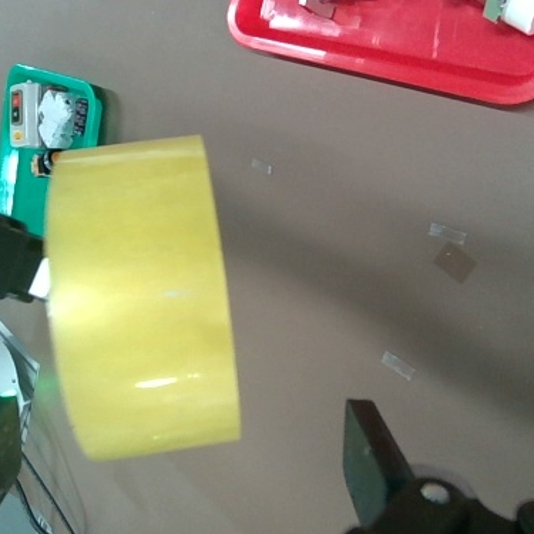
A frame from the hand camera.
### Left or right of the gripper: the tray near <412, 36>?
[A] right
[B] left
[A] right

### How far to go forward till I'm level with the tray near <412, 36>?
[A] 15.7 cm
[B] 33.4 cm
[B] 33.4 cm

